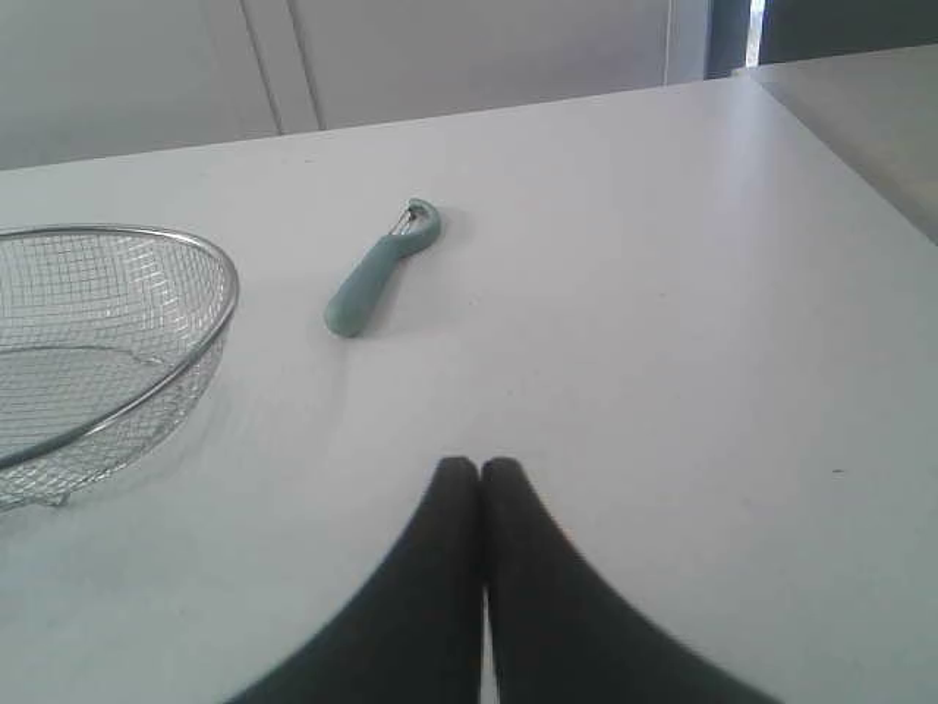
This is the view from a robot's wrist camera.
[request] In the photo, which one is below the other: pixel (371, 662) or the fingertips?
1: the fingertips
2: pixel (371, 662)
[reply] 2
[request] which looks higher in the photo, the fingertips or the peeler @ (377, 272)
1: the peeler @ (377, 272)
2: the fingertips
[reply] 1
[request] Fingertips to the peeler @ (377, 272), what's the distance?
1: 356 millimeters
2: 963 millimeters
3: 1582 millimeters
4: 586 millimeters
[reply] 1
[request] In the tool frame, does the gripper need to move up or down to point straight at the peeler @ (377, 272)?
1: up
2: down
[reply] 2
